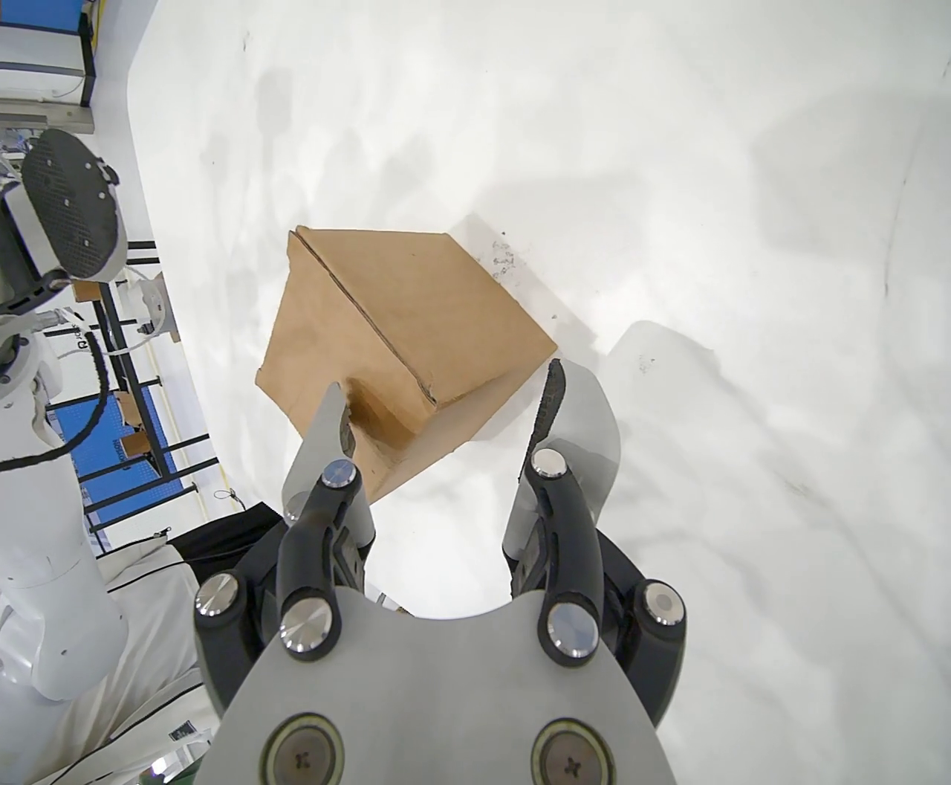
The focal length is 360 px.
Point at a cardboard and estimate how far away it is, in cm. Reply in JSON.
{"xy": [397, 317], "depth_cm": 11.3}
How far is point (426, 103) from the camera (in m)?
0.160
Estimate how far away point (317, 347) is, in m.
0.127
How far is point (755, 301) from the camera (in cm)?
10.4
